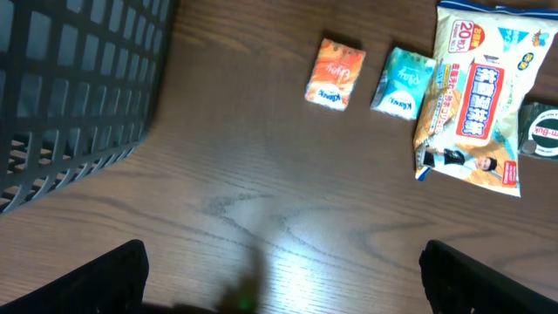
With respect to the gripper, is the green packet @ (537, 113) located on the left or on the right?
=> right
would 13 centimetres of forward travel leave the gripper short of the green packet @ (537, 113)
Reply YES or NO.
=> YES.
